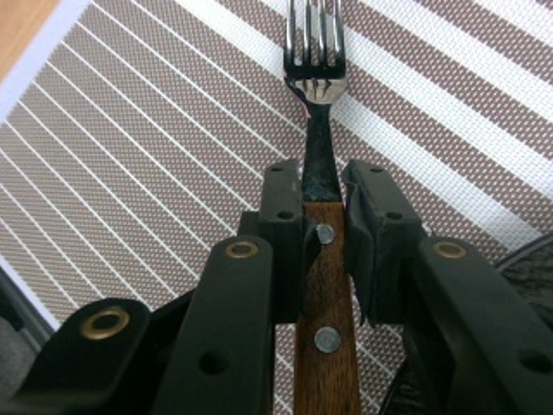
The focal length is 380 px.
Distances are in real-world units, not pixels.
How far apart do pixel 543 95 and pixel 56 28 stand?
0.23 meters

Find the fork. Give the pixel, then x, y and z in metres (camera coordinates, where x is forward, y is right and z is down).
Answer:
[317,104], at (0.147, 0.016, -0.041)

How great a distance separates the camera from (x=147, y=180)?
0.18 m

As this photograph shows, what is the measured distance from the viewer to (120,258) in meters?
0.18

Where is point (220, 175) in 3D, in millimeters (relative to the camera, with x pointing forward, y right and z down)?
(167, -24, -14)

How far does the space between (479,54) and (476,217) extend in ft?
0.21

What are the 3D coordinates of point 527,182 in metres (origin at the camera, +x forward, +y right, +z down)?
(0.131, 0.092, -0.009)

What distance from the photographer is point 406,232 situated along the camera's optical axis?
0.254 ft

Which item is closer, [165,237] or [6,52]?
[165,237]

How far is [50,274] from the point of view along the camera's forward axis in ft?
0.62

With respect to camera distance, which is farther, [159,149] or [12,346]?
[12,346]

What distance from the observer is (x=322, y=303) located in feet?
0.30

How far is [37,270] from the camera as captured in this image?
0.19 meters

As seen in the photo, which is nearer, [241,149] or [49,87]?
[241,149]

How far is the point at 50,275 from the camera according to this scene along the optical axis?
0.620 feet

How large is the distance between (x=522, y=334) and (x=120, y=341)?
0.06 meters

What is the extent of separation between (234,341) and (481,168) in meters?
0.12

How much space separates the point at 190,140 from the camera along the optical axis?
17.3 cm
